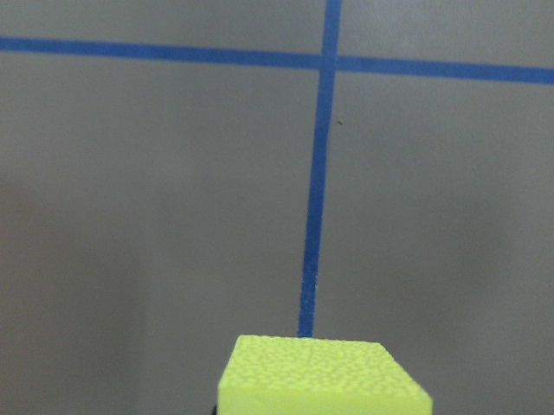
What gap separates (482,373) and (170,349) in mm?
200

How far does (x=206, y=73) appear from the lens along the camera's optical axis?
27.0 cm

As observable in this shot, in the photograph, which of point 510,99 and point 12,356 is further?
point 12,356

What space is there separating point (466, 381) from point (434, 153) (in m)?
0.14

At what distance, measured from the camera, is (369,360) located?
11.4cm

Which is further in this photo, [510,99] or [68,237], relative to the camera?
[68,237]

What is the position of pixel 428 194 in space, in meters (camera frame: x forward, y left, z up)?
(0.254, -0.096, 0.008)

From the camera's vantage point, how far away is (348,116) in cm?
26.0

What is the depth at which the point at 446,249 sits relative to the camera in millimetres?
251

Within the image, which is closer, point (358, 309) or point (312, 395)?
point (312, 395)

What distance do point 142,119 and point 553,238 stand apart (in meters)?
0.28

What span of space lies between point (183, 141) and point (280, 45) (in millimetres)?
91

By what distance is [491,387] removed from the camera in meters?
0.25

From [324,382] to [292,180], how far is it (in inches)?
6.92

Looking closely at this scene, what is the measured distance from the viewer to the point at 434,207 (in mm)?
253

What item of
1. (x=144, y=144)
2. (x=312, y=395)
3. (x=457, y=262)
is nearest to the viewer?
(x=312, y=395)

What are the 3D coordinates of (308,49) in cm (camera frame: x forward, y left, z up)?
(26.4, -2.1, 10.3)

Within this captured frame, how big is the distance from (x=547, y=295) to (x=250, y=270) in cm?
18.5

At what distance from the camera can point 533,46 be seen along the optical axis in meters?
0.25

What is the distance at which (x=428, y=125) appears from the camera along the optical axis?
0.26m

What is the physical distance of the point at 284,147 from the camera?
0.26m

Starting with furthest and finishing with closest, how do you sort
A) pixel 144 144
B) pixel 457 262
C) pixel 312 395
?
pixel 144 144, pixel 457 262, pixel 312 395

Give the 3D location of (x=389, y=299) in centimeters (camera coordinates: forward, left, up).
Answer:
(25.3, -7.2, -5.9)
